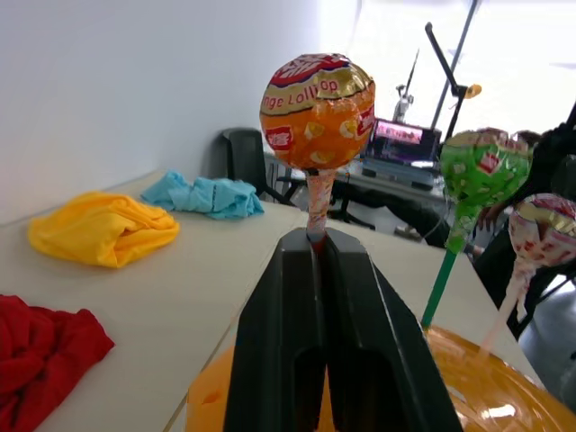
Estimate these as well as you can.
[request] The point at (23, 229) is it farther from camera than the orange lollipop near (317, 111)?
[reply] yes
